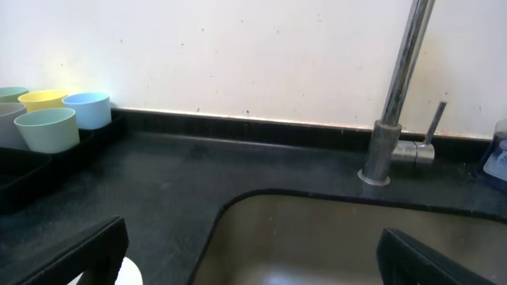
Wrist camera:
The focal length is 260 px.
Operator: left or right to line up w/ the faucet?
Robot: right
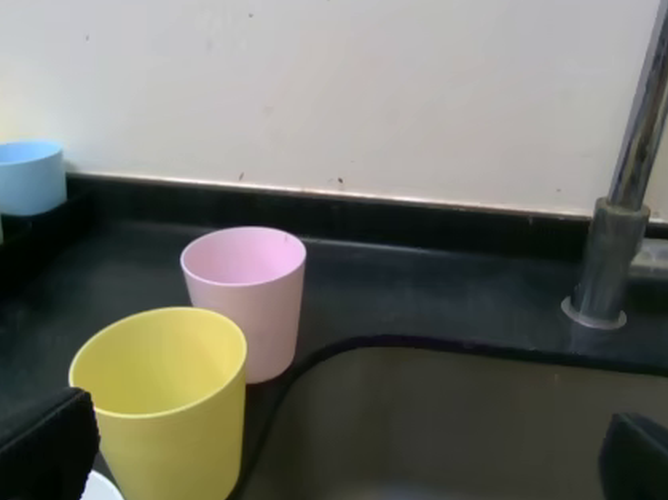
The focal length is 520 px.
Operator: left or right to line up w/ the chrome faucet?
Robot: right
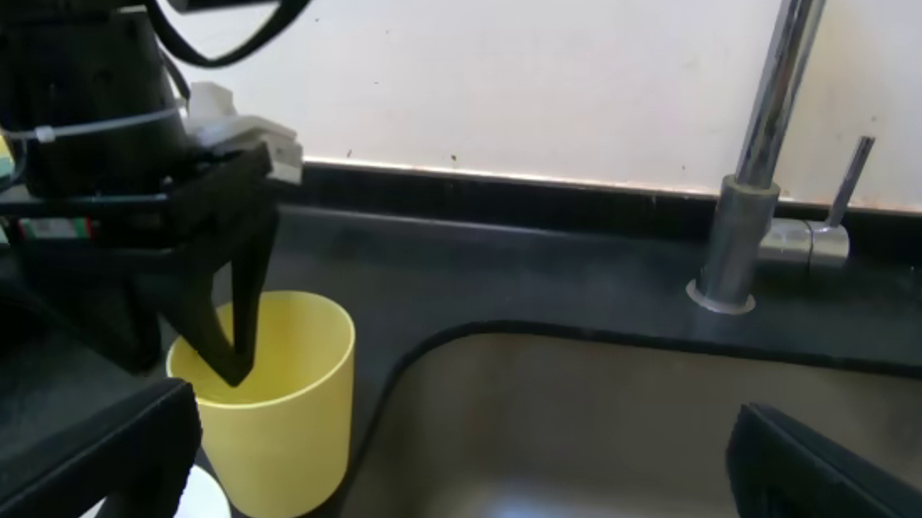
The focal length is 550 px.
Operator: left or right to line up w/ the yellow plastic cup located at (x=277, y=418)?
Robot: left
